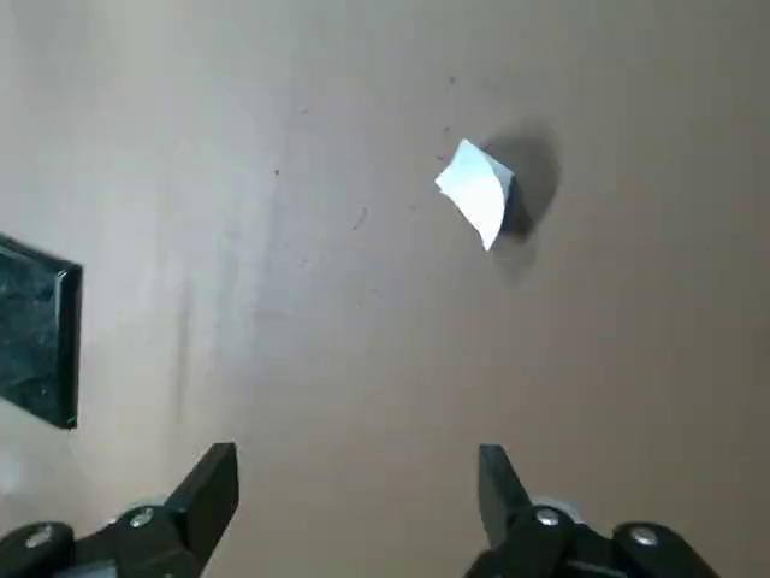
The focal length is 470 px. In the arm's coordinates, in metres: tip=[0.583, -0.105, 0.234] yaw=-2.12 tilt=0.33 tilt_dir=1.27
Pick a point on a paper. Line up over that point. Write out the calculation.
Paper: at (474, 180)
Spot straight below the gripper: (467, 305)
Gap right in the image ≈ 0.007 m
Gap up in the image ≈ 0.096 m
Image right, in the arm's axes = (cos(yaw), sin(yaw)) = (cos(-2.12), sin(-2.12)) = (-0.522, -0.853)
Image up, in the arm's axes = (-sin(yaw), cos(yaw)) = (0.853, -0.522)
Move = gap right * image right + gap up * image up = 0.007 * (-0.522, -0.853) + 0.096 * (0.853, -0.522) = (0.078, -0.056) m
Target = tip + move = (0.583, -0.105) + (0.078, -0.056) = (0.661, -0.161) m
Distance to move = sqrt(0.078^2 + (-0.056)^2) = 0.096 m
Lined up before moving (within 0.02 m)? 0.096 >= 0.02, so no
